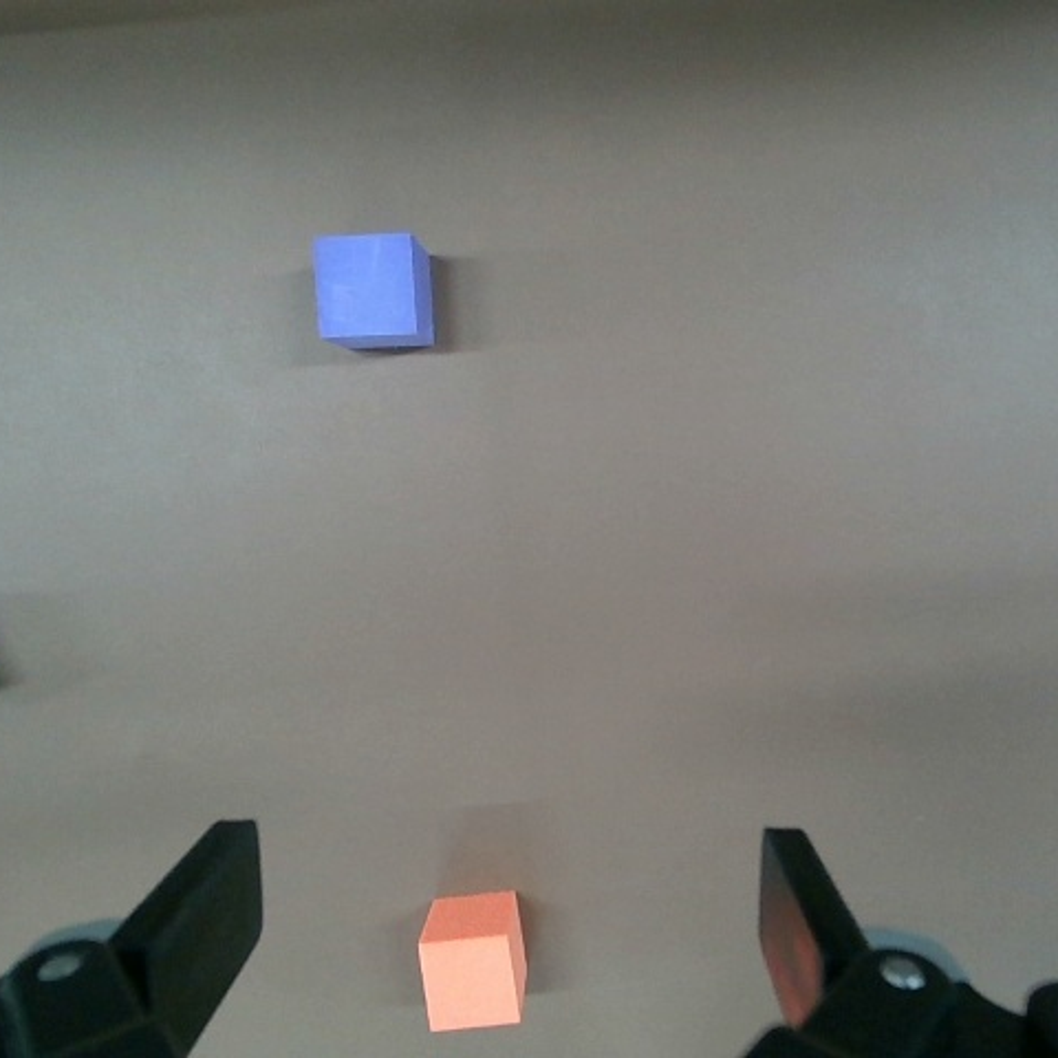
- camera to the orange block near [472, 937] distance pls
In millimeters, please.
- about 564 mm
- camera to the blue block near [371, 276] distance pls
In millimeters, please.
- about 509 mm
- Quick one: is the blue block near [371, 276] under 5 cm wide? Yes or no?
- no
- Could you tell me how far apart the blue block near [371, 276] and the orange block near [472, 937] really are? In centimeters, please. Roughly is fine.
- about 43 cm
